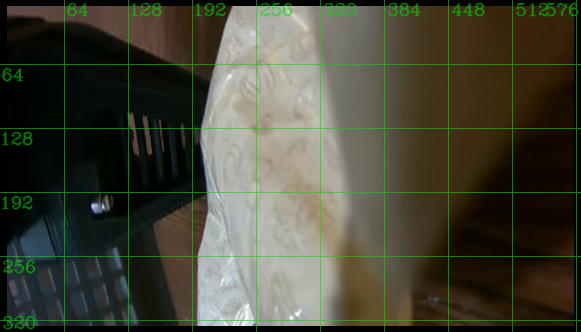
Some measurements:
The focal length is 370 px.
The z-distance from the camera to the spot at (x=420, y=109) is eighty-five millimetres.
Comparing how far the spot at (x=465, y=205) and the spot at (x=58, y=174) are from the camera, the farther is the spot at (x=58, y=174).
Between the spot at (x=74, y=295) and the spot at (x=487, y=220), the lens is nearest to the spot at (x=487, y=220).
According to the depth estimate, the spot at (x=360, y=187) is ninety-four millimetres from the camera.
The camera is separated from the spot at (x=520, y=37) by sixty-nine millimetres.
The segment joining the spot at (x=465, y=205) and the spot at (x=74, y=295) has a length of four hundred seventy-five millimetres.
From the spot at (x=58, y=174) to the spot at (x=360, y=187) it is ninety millimetres.
